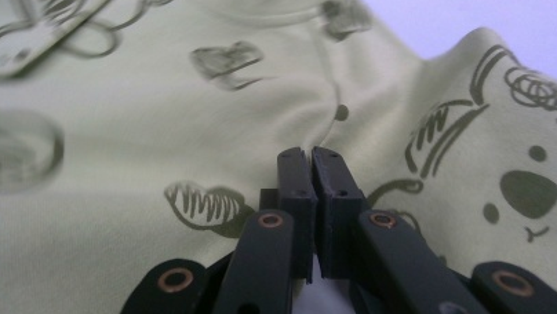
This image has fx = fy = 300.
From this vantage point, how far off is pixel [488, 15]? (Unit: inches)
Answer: approximately 6.9 in
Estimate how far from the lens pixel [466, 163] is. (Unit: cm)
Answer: approximately 9.5 cm
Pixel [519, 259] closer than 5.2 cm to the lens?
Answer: no
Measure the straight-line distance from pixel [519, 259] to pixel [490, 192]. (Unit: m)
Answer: approximately 0.020 m
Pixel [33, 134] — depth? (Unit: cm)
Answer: approximately 11.8 cm
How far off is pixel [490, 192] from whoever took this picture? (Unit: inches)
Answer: approximately 3.6 in
